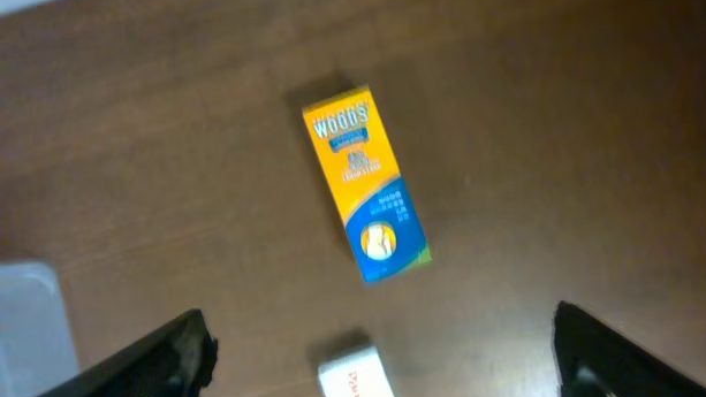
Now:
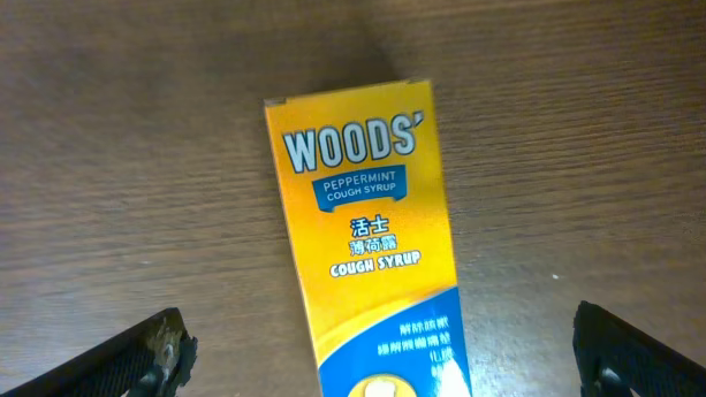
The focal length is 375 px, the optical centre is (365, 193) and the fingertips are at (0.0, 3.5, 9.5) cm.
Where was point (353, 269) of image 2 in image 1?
[352, 176]
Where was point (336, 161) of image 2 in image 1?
[336, 131]
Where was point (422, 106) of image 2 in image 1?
[368, 101]
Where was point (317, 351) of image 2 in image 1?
[343, 218]
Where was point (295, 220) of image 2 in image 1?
[323, 159]
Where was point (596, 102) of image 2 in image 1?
[458, 87]
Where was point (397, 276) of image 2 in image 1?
[373, 176]
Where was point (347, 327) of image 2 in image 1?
[355, 204]
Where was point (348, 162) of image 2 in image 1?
[341, 130]
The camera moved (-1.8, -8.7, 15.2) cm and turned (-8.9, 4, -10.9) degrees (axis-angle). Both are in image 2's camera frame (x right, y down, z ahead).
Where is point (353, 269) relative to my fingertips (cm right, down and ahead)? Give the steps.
Match in image 1: (352, 176)
Lens distortion: small
Corrected for the turn = (352, 176) rotated by (8.9, -4, 10.9) degrees = (334, 112)
Parallax in y = 112 − 269 = -157 px
Pixels from centre = 112 − 193 = -81 px
Depth = (focal length × move down − pixels from centre × move ahead) / parallax = (375 × (-8.7) − (-81) × 15.2) / (-157) = (-3262.5 − (-1231.2)) / (-157) = -2031.3 / (-157) = 12.9 cm
Right of the camera = (x − centre x) × depth / focal length = (353 − 365) × 12.9 / 375 = -0.4 cm
Down from the camera = (y − centre y) × depth / focal length = (269 − 193) × 12.9 / 375 = 2.6 cm
Offset = (right, down, depth) − fingertips = (-0.4, 2.6, 12.9) − (0.0, 3.5, 9.5) = (-0.4, -0.9, 3.4) cm
Would closing now pinch that exact spot? no
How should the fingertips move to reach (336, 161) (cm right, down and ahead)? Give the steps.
Match in image 1: (336, 131)
Lens distortion: small
Corrected for the turn = (336, 131) rotated by (8.9, -4, 10.9) degrees = (326, 62)
Parallax in y = 62 − 161 = -99 px
Pixels from centre = 62 − 193 = -131 px
Depth = (focal length × move down − pixels from centre × move ahead) / parallax = (375 × (-8.7) − (-131) × 15.2) / (-99) = (-3262.5 − (-1991.2)) / (-99) = -1271.3 / (-99) = 12.8 cm
Right of the camera = (x − centre x) × depth / focal length = (336 − 365) × 12.8 / 375 = -1.0 cm
Down from the camera = (y − centre y) × depth / focal length = (161 − 193) × 12.8 / 375 = -1.1 cm
Offset = (right, down, depth) − fingertips = (-1.0, -1.1, 12.8) − (0.0, 3.5, 9.5) = (-1.0, -4.6, 3.3) cm
Would closing now pinch that exact spot? no
